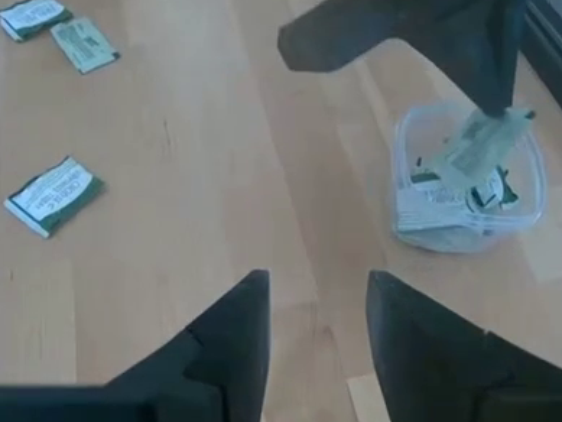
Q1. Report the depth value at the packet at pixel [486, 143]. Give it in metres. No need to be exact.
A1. Roughly 0.27 metres.

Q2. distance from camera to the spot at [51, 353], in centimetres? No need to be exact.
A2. Roughly 24 centimetres.

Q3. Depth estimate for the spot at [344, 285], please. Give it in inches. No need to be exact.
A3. Roughly 11 inches.

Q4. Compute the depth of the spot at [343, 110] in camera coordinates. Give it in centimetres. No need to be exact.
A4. Roughly 36 centimetres.

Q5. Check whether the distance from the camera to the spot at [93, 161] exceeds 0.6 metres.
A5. No.

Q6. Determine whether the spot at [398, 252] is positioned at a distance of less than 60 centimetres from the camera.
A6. Yes.

